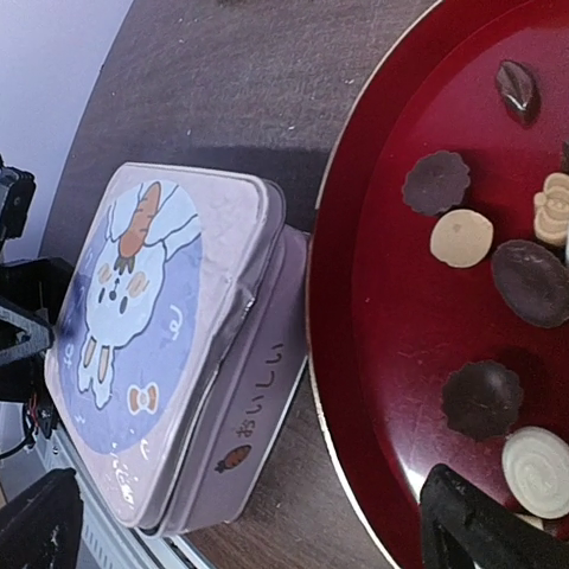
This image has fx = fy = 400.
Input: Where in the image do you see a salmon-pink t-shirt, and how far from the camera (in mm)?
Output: I can't see the salmon-pink t-shirt here.
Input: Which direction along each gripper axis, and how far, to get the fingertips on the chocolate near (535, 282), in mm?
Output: right 98 mm; up 41 mm; forward 41 mm
